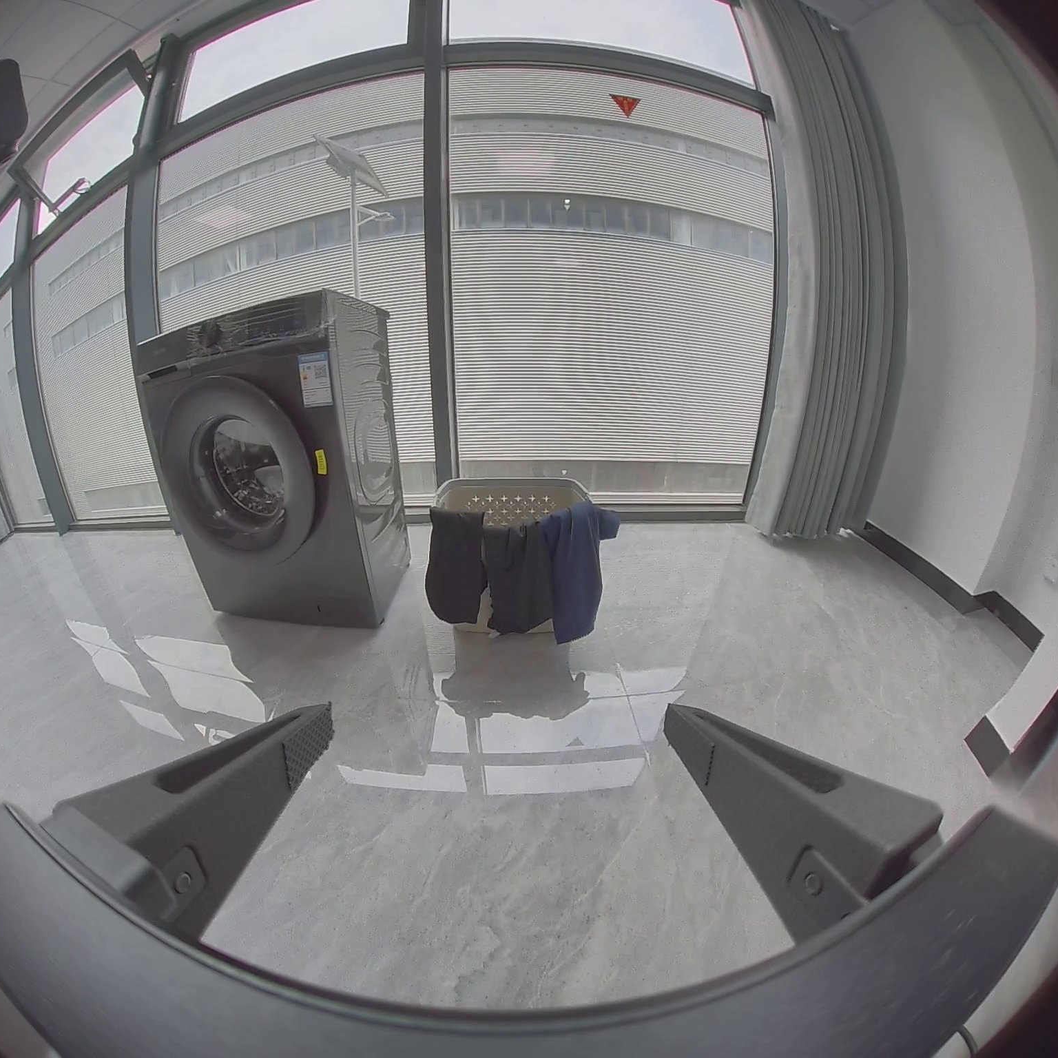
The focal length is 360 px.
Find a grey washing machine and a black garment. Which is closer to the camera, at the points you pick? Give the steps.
Grey washing machine: at (265, 402), depth ~ 67.4 cm
Black garment: at (454, 582), depth ~ 78.6 cm
Compare the depths: 67.4 < 78.6
Answer: grey washing machine
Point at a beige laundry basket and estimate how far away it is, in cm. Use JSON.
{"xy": [509, 501], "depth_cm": 101.8}
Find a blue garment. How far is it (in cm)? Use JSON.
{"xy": [573, 534], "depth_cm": 74.7}
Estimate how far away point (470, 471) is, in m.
1.561
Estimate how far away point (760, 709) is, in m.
0.636
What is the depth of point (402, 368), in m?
1.352
